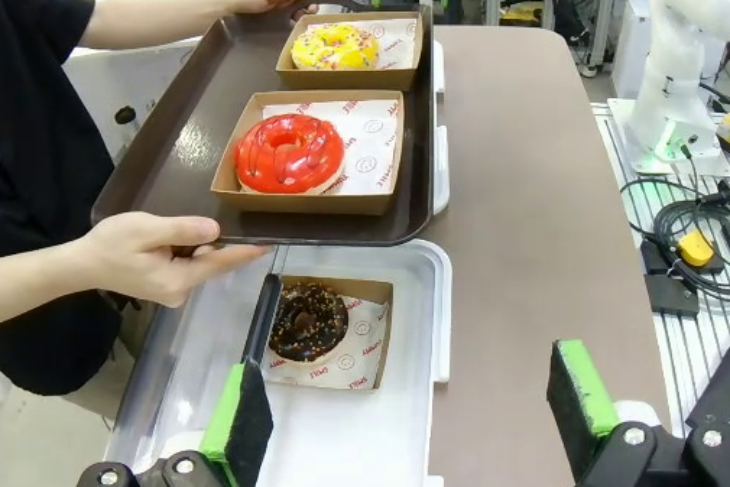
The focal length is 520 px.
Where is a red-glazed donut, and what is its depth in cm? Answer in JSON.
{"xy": [291, 155], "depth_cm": 41.2}
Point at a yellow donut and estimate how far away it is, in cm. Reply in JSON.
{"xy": [331, 46], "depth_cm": 52.4}
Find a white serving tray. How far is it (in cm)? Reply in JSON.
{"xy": [344, 466], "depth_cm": 45.7}
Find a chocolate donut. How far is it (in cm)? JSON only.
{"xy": [312, 321], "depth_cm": 54.7}
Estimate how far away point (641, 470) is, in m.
0.079
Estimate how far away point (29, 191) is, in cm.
49.1
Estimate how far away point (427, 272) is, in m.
0.599
